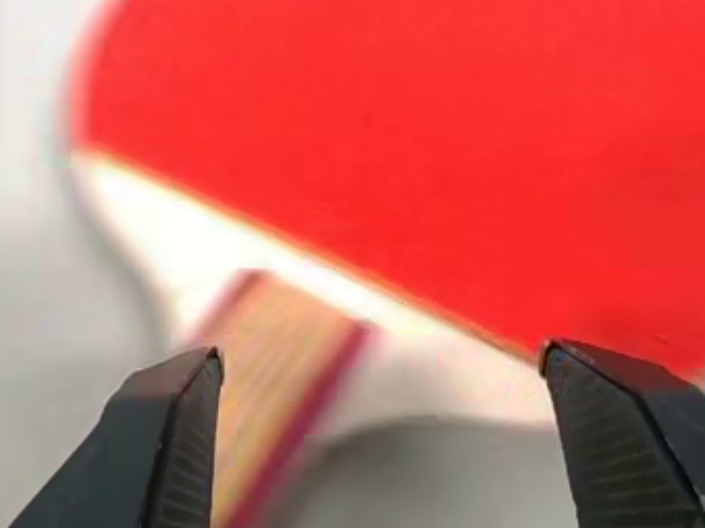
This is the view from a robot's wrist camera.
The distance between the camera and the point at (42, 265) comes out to 0.163 m.
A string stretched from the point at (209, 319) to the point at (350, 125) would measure 0.047 m.
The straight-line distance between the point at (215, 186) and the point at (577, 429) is 0.084 m.
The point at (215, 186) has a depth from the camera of 0.153 m.
